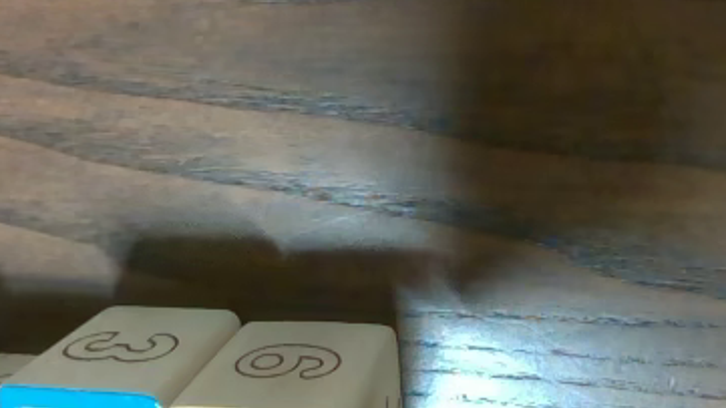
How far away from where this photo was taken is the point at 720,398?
0.351 feet

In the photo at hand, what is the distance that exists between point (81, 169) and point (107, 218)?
0.010 metres

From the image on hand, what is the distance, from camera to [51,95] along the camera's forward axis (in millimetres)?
122

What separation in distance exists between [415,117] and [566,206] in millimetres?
28

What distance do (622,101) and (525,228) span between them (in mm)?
25

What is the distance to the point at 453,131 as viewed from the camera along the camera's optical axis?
0.349ft

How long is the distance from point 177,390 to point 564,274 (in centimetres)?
6.6

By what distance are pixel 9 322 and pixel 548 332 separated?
0.111m

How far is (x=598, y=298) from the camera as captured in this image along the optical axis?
0.353 ft

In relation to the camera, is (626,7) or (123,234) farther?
(123,234)

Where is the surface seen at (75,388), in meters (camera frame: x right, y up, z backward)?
(-0.044, -0.029, -0.101)

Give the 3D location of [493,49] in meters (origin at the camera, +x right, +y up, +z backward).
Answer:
(0.020, 0.024, -0.102)

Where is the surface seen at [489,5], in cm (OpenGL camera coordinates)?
(1.9, 3.0, -10.0)

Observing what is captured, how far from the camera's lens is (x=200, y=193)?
12.1 centimetres

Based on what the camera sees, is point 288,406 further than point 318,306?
No

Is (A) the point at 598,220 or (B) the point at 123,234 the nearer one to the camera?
(A) the point at 598,220

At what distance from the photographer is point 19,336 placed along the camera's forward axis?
140 mm

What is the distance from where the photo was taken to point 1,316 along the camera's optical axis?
13.9 centimetres

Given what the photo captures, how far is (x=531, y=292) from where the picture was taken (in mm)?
110

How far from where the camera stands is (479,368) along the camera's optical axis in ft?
0.382

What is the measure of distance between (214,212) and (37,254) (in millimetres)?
41
